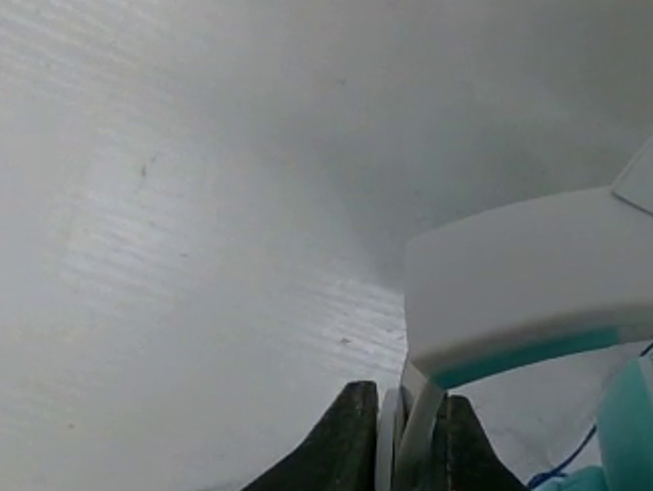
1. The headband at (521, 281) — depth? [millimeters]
Approx. 98 mm
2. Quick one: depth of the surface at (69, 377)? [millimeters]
Approx. 251 mm
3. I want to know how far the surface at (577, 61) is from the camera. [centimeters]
Approx. 21.8 cm
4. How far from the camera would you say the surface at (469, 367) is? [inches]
Approx. 3.7 in
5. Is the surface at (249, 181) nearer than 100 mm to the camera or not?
No
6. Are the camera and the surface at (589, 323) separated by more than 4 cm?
Yes
